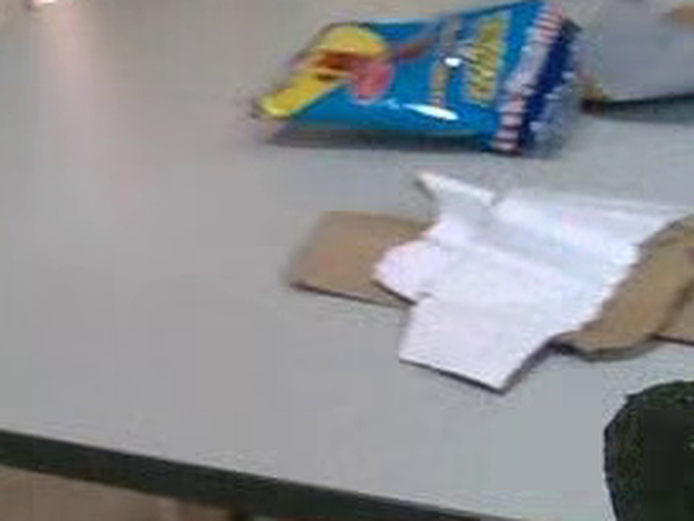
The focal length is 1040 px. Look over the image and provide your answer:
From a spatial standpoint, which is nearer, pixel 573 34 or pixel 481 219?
pixel 481 219

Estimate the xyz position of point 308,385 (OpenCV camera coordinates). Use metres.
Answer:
(-0.013, 0.040, 0.328)

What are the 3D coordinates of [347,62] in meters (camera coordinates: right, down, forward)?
(-0.002, -0.096, 0.525)

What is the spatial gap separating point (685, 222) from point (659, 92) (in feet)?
0.424

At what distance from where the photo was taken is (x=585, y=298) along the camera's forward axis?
349 mm

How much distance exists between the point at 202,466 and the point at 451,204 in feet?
0.485

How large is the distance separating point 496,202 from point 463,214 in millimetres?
12

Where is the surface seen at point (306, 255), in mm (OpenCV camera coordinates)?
(-16, -1, 397)

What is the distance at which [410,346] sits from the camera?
340mm

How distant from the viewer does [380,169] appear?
477mm

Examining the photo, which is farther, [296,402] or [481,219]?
[481,219]

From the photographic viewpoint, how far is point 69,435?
0.314m

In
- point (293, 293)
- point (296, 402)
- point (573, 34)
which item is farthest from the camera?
point (573, 34)

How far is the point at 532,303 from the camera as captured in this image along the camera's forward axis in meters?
0.349

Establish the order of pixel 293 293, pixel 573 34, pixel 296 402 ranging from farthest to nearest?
pixel 573 34, pixel 293 293, pixel 296 402

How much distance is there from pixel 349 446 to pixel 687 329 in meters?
0.115

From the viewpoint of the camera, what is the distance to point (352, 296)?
37.3 cm

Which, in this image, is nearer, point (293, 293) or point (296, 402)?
point (296, 402)

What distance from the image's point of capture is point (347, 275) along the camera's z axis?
0.384 m

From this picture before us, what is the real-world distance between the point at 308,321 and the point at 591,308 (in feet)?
0.306

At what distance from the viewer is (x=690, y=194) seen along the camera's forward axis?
0.425 metres

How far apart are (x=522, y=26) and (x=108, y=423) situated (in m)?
0.288

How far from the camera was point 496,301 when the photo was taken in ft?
1.156
